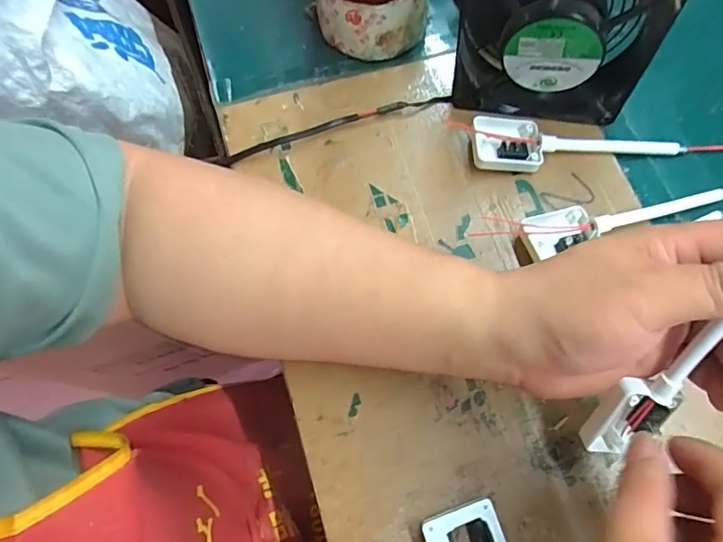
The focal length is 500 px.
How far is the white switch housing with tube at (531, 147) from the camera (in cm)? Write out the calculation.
Endpoints: (471, 133), (686, 151)
Real span ≈ 15.3 cm
Span in the image = sqrt((686 - 471)^2 + (151 - 133)^2) = 216 px
Depth = focal length * real span / span in the image = 500 * 15.3 / 216 = 35.4 cm
